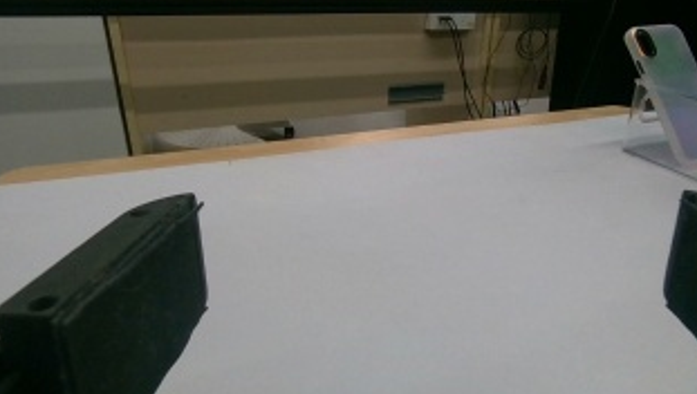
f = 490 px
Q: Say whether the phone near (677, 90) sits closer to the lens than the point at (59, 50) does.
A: yes
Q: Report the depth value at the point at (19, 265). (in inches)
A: 11.8
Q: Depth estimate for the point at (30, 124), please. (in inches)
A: 51.3
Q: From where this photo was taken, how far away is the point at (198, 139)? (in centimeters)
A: 172.6
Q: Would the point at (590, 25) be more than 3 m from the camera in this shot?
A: no
